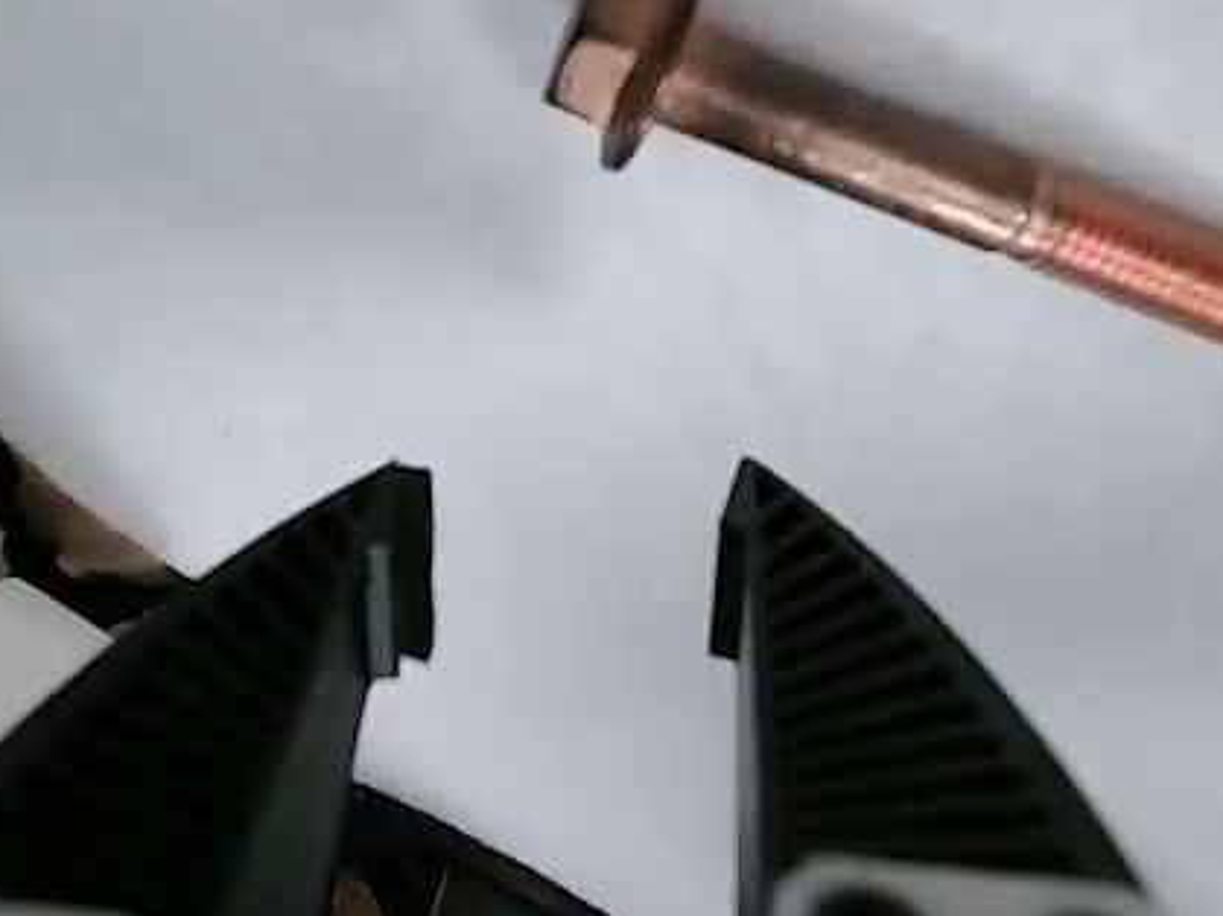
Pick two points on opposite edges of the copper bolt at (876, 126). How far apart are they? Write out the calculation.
Real size ≈ 6.3 cm
Edges: (567, 38), (1179, 213)
Size in the image = √((1179 − 567)² + (213 − 38)²) = 637 px
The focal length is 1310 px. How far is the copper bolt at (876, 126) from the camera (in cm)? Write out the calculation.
Distance from the camera = focal length × real size ÷ size in the image = 1310 × 6.3 ÷ 637 = 13.0 cm
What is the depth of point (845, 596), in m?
0.108
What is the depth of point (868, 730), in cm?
9.3
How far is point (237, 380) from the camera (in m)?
0.191
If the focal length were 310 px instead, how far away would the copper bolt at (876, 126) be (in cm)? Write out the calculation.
Distance from the camera = focal length × real size ÷ size in the image = 310 × 6.3 ÷ 637 = 3.1 cm
